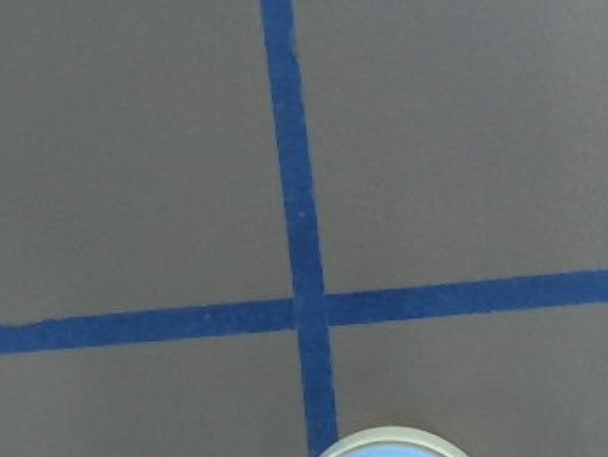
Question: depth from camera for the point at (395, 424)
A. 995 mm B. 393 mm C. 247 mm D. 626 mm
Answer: C

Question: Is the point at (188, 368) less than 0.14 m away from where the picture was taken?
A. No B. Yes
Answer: A

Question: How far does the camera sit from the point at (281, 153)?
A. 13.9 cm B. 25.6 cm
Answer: B

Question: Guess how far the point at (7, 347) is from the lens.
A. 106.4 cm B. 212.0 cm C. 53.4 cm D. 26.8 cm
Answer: D

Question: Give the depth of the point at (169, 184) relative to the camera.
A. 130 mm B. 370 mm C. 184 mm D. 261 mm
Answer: D

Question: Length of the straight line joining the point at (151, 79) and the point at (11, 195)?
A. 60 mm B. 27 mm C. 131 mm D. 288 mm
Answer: A

